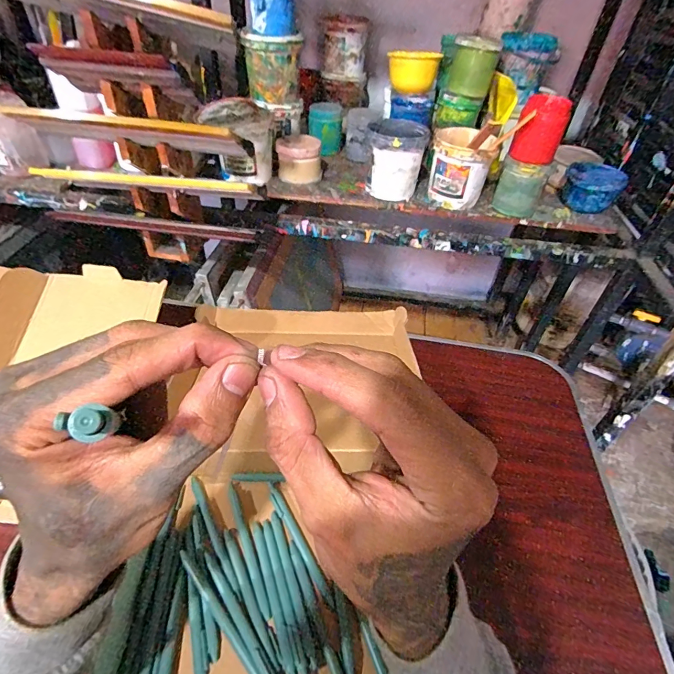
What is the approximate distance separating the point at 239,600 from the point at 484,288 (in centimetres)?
139.6

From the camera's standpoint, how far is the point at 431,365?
2.051 ft

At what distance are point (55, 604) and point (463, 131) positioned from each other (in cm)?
91.8

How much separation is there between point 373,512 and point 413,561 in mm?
25

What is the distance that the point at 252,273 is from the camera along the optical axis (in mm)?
846

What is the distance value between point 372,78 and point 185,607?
128.7 cm

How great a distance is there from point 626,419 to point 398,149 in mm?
647

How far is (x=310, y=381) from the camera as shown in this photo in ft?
0.48

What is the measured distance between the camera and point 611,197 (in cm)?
79.3

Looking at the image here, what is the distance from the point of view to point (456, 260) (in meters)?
1.54

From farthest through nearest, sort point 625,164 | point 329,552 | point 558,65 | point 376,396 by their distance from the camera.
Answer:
1. point 558,65
2. point 625,164
3. point 329,552
4. point 376,396

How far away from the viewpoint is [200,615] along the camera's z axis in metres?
0.38

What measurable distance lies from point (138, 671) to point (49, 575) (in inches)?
9.97

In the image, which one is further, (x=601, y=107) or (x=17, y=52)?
(x=601, y=107)

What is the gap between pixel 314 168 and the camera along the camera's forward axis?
34.21 inches

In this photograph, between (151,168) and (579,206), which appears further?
(579,206)

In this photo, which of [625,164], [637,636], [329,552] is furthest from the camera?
[625,164]

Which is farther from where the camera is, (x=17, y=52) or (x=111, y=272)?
(x=17, y=52)

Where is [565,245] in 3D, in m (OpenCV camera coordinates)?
(0.425, -0.171, 0.758)

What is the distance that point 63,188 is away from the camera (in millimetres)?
811

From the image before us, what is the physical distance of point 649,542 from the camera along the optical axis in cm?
101.3

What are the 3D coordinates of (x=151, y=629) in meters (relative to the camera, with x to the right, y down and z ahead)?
(-0.165, 0.261, 0.363)

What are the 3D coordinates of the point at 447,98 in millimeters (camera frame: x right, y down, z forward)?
(234, -505, 861)
